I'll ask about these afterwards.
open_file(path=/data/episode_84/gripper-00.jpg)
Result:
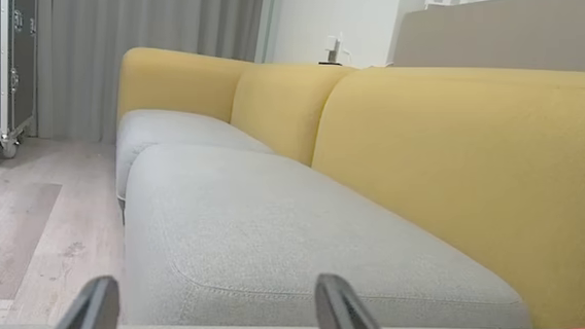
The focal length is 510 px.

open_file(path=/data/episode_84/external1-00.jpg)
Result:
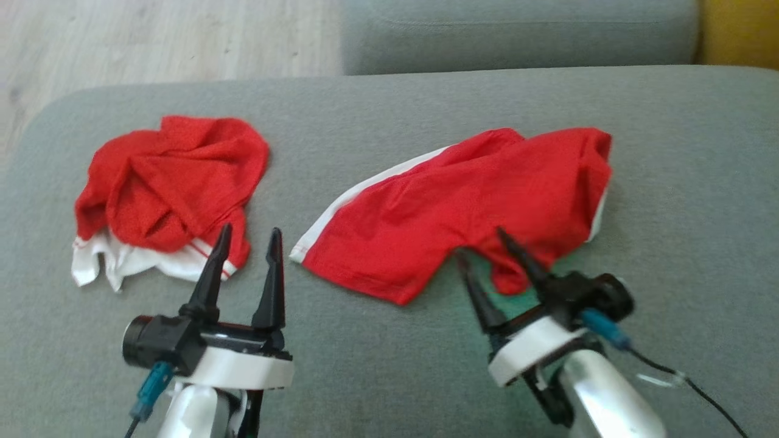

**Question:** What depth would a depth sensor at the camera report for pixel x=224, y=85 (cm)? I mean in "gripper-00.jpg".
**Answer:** 278.5 centimetres

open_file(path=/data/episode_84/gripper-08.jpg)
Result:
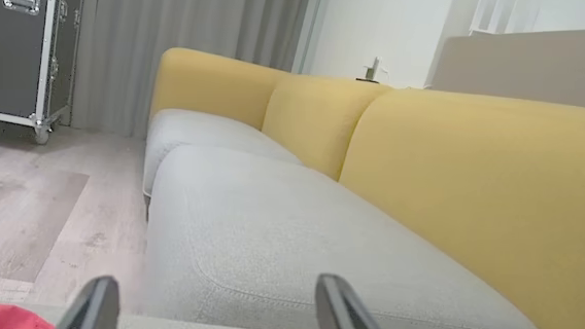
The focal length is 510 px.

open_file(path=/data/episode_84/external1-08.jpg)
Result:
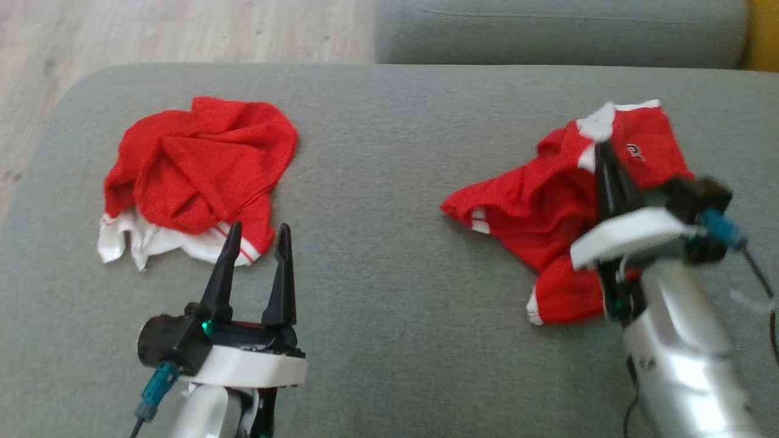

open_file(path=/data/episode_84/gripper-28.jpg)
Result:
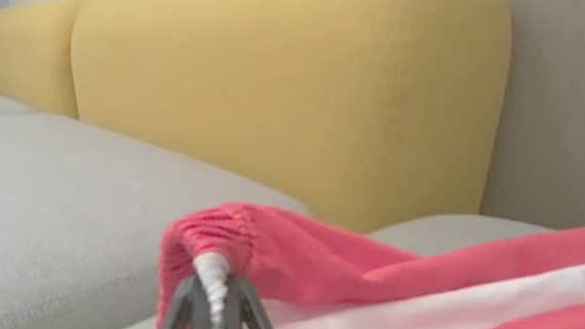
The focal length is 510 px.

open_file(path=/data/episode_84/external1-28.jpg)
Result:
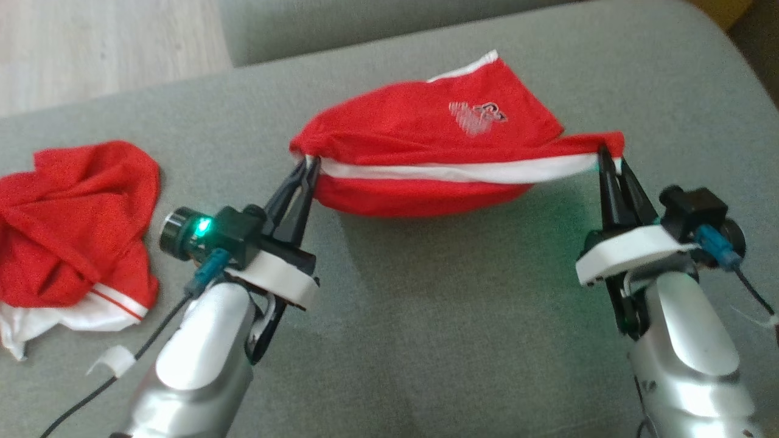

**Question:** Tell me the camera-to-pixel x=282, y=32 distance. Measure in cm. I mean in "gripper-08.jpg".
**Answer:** 368.7 centimetres

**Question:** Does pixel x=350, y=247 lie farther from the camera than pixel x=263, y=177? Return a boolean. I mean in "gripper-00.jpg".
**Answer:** false

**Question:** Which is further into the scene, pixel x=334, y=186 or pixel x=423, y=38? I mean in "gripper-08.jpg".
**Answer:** pixel x=423, y=38

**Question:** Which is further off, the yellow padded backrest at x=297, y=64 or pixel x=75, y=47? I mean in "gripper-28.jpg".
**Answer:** pixel x=75, y=47

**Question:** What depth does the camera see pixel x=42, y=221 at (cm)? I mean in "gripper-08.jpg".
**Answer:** 151.4 centimetres

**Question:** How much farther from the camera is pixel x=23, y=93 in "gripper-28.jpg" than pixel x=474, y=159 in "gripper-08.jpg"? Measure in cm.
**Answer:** 61.5 centimetres

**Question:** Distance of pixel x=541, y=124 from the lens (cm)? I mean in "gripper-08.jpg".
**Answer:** 102.8 centimetres

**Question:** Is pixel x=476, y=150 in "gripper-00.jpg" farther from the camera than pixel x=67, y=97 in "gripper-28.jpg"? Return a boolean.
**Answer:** false

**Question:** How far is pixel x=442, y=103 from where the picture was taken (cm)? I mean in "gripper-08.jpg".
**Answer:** 138.2 centimetres

